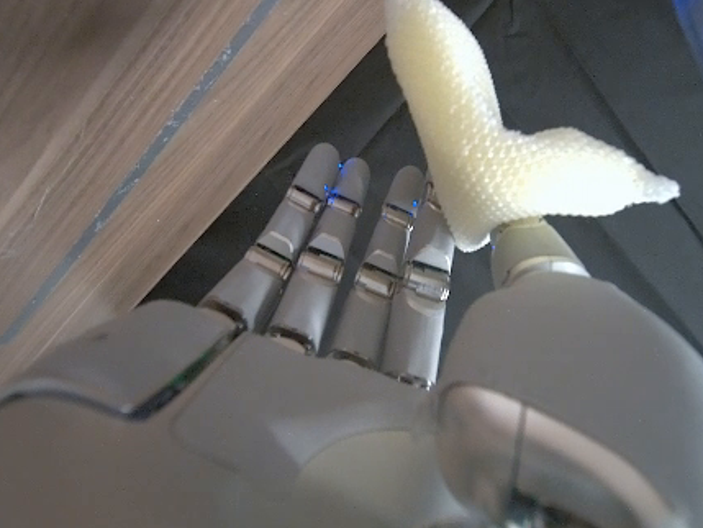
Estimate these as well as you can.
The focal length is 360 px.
**Question:** What's the camera depth reading for the spot at pixel column 53, row 169, in m?
**Answer:** ~0.252 meters

**Question:** Report the depth value at the spot at pixel column 554, row 107. I need it in m.
**Answer:** ~0.475 meters

**Question:** What's the camera depth reading for the spot at pixel column 197, row 184, in m?
**Answer:** ~0.440 meters

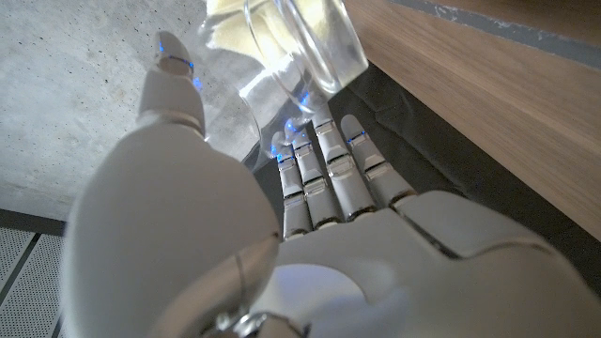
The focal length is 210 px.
**Question:** What's the camera depth reading for the spot at pixel column 451, row 38, in m?
**Answer:** ~0.269 meters

**Question:** Report the depth value at the spot at pixel column 114, row 32. I need it in m.
**Answer:** ~0.684 meters

**Question:** What's the camera depth reading for the spot at pixel column 46, row 84, in m?
**Answer:** ~0.725 meters

